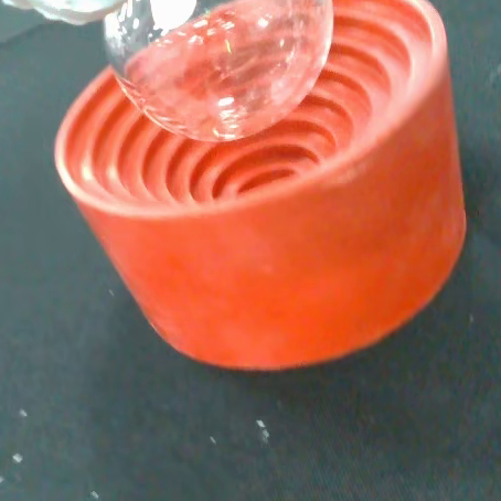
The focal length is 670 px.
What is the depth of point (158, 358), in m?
0.175
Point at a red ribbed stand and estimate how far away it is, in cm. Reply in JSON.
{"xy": [281, 247], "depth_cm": 13.5}
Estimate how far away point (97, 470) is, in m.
0.157
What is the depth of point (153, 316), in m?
0.173
